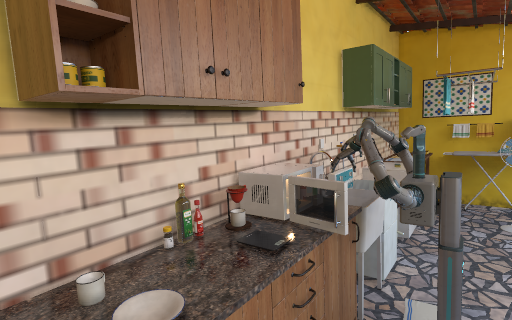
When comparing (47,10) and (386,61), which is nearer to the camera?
(47,10)

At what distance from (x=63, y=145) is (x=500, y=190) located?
214.09 inches

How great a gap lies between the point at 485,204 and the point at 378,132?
417.2 centimetres

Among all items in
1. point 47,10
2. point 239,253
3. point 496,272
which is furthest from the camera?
point 496,272

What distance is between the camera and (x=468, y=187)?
4928 mm

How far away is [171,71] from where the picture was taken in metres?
1.089

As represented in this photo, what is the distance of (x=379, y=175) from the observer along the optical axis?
1388 millimetres

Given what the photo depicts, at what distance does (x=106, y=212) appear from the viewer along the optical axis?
4.108 feet

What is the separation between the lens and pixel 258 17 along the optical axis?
58.63 inches

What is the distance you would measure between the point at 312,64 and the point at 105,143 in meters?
1.996

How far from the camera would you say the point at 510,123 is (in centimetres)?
451.8

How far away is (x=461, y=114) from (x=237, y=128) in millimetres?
4535

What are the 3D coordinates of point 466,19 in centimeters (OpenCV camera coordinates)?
(287.3, -191.8, 414.4)

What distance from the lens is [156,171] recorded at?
1.438 metres

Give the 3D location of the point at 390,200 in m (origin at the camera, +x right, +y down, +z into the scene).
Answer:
(1.238, 0.373, 2.793)

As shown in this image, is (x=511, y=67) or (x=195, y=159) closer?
(x=195, y=159)

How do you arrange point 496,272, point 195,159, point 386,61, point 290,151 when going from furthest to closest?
1. point 386,61
2. point 496,272
3. point 290,151
4. point 195,159

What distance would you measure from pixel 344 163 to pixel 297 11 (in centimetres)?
197.5

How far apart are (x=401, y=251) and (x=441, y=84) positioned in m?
3.114

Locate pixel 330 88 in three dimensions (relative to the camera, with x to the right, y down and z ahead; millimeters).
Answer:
(742, -712, 3025)

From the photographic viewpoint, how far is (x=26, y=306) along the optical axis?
99.7cm

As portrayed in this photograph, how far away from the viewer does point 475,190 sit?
4.876 meters
